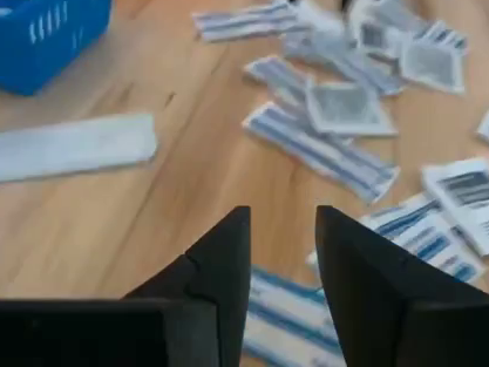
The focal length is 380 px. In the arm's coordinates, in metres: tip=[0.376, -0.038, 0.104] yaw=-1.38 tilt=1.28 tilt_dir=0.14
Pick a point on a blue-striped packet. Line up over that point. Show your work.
Blue-striped packet: pixel (344, 162)
Where the gripper would land: (250, 336)
Error right in the picture ~ 0.051 m
Error up in the picture ~ 0.096 m
Picture right, in the arm's axes = (cos(yaw), sin(yaw)) = (cos(-1.38), sin(-1.38)) = (0.190, -0.982)
Picture up, in the arm's axes = (-sin(yaw), cos(yaw)) = (0.982, 0.190)
Move = error right * picture right + error up * picture up = 0.051 * (0.190, -0.982) + 0.096 * (0.982, 0.190) = (0.104, -0.032) m
New position = tip + move = (0.376, -0.038) + (0.104, -0.032) = (0.480, -0.070) m
Distance to move = sqrt(0.104**2 + (-0.032)**2) = 0.109 m
Already lined up (within 0.02 m)? 0.109 >= 0.02, so no
